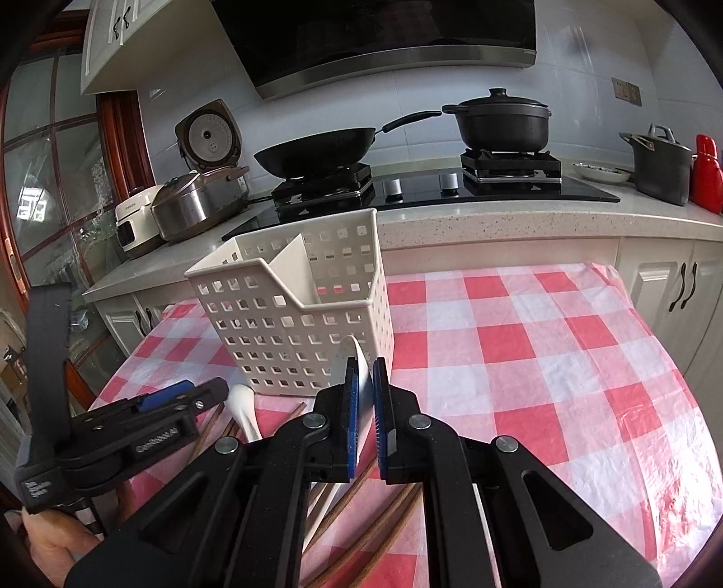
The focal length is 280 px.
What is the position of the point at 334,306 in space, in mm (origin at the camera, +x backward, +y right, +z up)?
(-184, -19, -5)

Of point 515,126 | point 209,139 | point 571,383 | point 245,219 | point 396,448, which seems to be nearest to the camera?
point 396,448

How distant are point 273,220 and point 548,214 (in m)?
0.500

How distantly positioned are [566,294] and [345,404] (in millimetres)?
354

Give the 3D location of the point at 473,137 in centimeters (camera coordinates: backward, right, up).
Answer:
(-51.4, 24.6, 36.1)

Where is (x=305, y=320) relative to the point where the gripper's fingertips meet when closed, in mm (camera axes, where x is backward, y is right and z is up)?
(-70, -43, 21)

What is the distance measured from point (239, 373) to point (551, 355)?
1.142 feet

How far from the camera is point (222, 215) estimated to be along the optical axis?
29.53 inches

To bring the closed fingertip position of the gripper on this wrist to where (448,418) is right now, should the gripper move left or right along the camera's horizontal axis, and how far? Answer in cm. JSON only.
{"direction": "right", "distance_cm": 6.9}

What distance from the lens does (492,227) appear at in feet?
1.144

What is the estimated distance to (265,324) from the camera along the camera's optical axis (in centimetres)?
20.8

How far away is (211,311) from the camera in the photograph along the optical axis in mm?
212

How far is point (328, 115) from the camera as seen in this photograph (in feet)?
2.624

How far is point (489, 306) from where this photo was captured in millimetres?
321

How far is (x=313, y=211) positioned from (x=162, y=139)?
3.483 ft

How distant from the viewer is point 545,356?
232 mm

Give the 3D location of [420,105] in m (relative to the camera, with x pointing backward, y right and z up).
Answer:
(-0.742, 0.186, 0.633)

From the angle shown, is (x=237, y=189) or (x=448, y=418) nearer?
(x=448, y=418)

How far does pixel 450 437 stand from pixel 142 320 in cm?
87.8

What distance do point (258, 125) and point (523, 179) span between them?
0.900 metres

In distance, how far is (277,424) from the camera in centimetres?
23.1

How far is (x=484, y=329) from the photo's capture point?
0.950ft

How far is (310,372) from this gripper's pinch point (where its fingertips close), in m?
0.116

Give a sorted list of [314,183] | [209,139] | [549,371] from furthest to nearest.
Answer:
1. [209,139]
2. [314,183]
3. [549,371]

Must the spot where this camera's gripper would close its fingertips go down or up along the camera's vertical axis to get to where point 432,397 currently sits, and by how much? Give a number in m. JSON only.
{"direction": "down", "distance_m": 0.050}

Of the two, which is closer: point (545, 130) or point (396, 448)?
point (396, 448)

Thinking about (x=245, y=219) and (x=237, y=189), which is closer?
(x=245, y=219)
